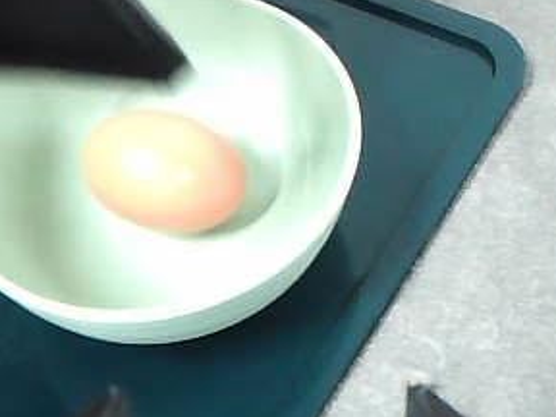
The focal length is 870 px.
- Estimate how far from the lens the egg is. Use inches. Answer in a sentence.
- The camera is 11.5 inches from the egg.
- How far should the jaws open to grab the egg? Use inches. Answer in a sentence.
- I'd put it at 1.6 inches.
- What's the spatial distance between the green bowl at (114, 278) and the egg at (161, 170)? Use inches. Tell me briefly.
- Straight line: 1.7 inches.
- Roughly how long would you say the egg is? Use inches. Tell me briefly.
- around 2.3 inches
